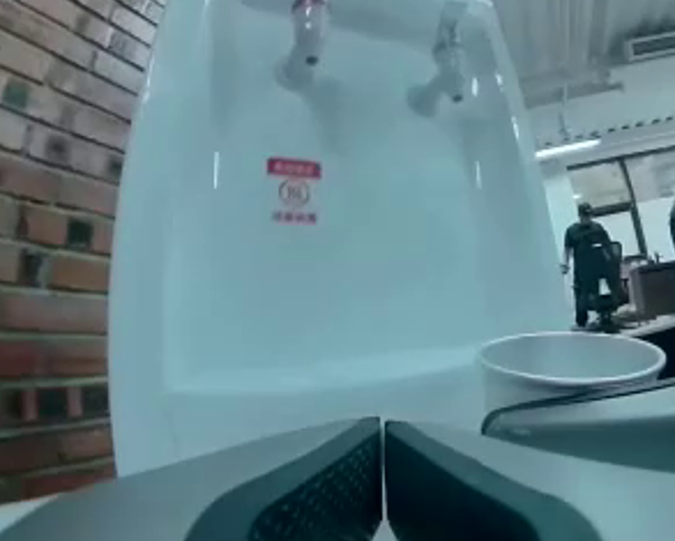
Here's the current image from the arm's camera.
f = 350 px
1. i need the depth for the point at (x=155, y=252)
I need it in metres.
0.155 m
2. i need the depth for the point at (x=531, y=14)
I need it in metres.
2.234 m
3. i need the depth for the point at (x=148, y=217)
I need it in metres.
0.155 m
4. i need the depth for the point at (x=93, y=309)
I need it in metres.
0.486 m
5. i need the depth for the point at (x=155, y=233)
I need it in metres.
0.156 m
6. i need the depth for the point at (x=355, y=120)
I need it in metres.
0.235 m
